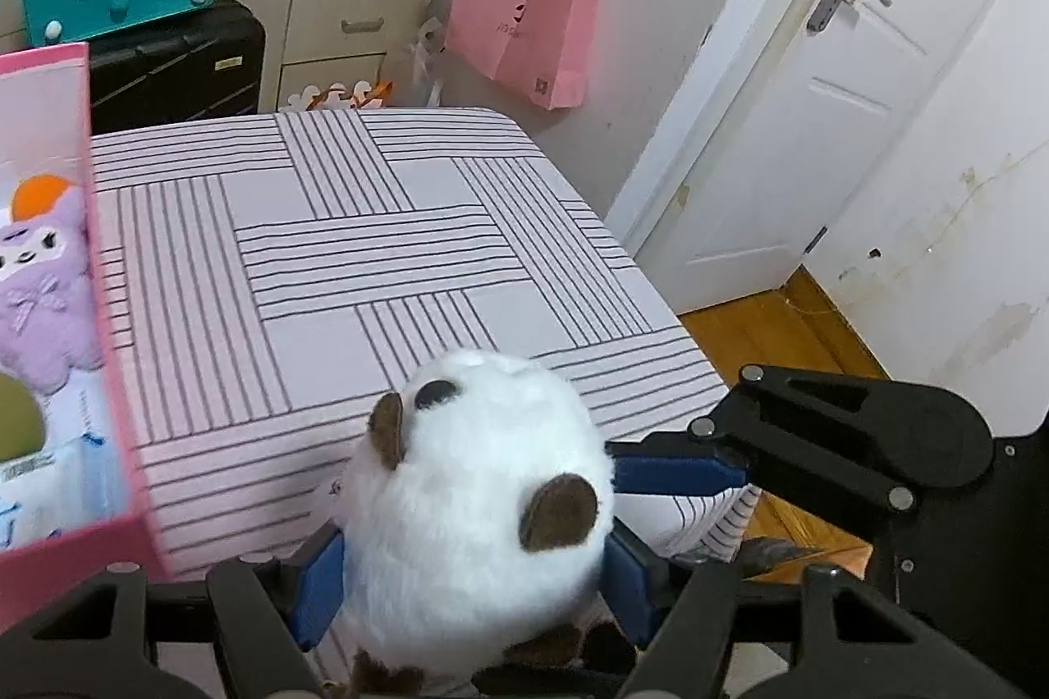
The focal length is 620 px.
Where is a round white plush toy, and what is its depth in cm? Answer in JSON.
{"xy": [474, 508], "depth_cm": 12.0}
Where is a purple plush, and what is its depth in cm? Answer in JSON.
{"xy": [22, 281], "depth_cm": 23.2}
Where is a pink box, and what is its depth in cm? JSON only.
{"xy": [0, 115], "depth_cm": 24.2}
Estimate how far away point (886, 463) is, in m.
0.14
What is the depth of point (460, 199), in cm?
42.5
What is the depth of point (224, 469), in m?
0.26
